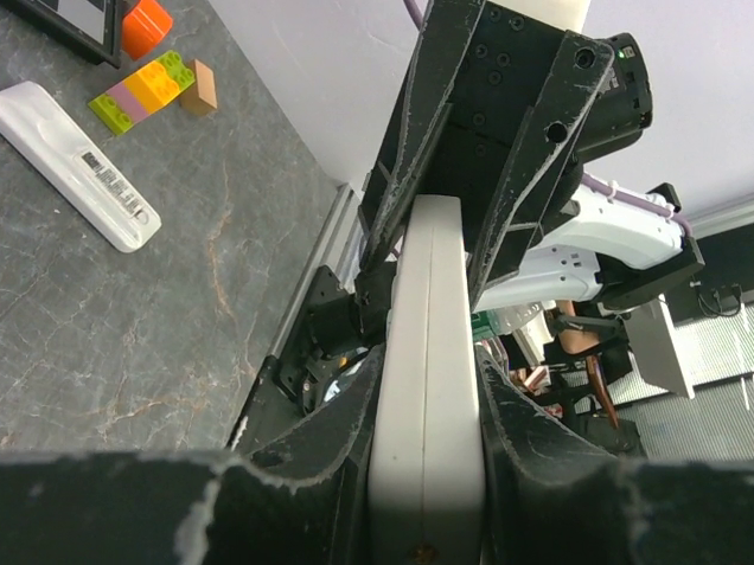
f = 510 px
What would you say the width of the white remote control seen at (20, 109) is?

Around 42 millimetres across.

